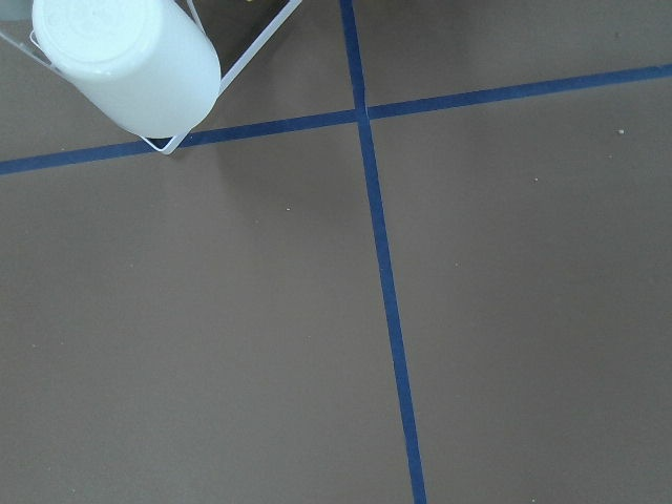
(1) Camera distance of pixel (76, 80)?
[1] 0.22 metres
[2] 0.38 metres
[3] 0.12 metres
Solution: 1
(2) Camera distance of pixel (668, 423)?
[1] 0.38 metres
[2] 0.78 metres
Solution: 1
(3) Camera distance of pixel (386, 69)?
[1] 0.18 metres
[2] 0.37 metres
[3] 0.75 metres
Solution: 2
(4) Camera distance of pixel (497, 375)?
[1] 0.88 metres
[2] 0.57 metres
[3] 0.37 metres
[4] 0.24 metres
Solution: 3
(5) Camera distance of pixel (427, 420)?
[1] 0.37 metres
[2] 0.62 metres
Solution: 1
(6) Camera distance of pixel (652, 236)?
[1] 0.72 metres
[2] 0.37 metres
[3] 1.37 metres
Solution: 2
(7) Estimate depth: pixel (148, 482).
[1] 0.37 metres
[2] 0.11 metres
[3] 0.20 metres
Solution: 1
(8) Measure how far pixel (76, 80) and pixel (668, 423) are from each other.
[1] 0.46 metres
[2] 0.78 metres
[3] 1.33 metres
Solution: 1
